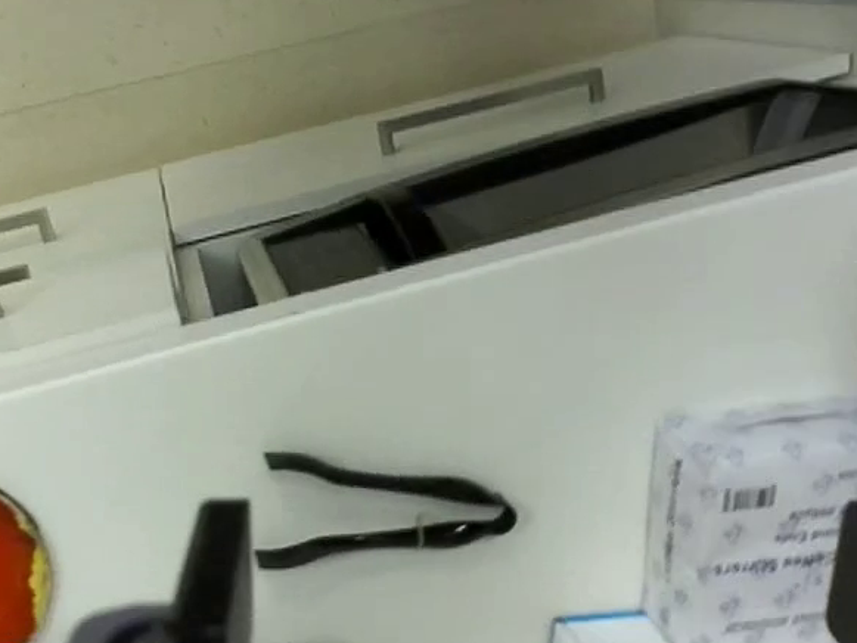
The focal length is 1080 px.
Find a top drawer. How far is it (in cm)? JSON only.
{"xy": [273, 179], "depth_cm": 115.0}
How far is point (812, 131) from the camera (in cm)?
101.4
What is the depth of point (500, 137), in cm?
109.5
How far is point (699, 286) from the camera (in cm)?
66.9
